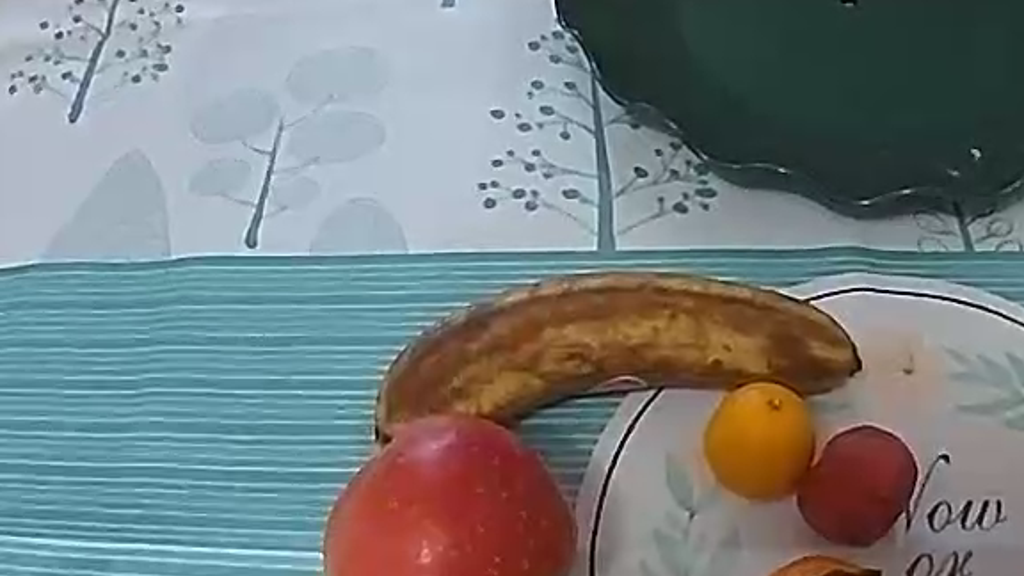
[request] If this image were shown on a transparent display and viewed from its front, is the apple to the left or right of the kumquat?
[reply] left
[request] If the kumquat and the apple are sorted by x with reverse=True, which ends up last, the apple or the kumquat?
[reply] the apple
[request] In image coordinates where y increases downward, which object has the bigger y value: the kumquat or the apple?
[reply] the apple
